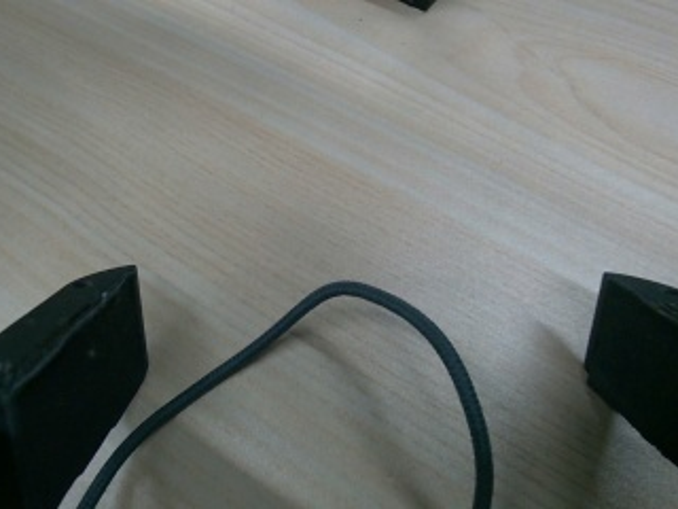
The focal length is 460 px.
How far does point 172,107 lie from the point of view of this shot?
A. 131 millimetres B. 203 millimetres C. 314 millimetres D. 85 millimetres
A.

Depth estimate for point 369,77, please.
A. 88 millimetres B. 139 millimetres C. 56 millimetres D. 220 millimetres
B.

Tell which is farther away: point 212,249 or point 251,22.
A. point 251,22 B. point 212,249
A.

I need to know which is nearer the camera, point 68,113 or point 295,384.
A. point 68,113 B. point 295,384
B.

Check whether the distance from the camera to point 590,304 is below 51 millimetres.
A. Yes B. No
B.

